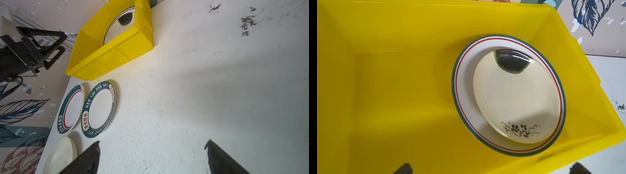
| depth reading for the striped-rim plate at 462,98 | 23.3 cm |
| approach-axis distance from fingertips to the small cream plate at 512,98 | 17.1 cm |
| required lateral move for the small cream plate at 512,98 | right |
